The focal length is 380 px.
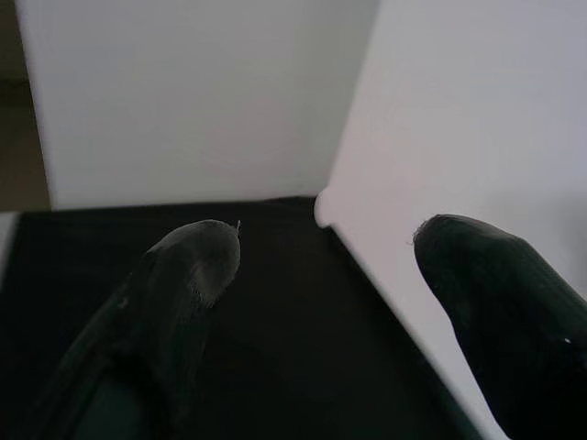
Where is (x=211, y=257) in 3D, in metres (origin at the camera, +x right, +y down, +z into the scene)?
(-0.020, 0.009, 0.086)

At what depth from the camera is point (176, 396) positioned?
0.221 feet

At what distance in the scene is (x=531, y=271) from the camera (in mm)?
67

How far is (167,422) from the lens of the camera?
6.5 centimetres

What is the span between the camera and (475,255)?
7.6cm

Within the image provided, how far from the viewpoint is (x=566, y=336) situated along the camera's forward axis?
0.057m

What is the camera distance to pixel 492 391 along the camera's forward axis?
7.1cm

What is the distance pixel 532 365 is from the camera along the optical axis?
0.203 ft

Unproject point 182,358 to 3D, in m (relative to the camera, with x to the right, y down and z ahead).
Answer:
(-0.022, 0.026, 0.069)

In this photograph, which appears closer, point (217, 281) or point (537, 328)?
point (537, 328)

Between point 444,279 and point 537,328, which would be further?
point 444,279

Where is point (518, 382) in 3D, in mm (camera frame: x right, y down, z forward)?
(39, 29, 65)

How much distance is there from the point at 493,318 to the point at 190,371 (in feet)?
0.196

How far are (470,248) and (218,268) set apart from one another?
57mm

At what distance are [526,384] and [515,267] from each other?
2.0 centimetres

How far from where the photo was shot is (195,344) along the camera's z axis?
77 mm

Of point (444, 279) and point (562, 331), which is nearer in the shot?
point (562, 331)

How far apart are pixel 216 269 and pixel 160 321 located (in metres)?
0.027

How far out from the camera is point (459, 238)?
0.083 m

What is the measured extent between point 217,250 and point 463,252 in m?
0.056
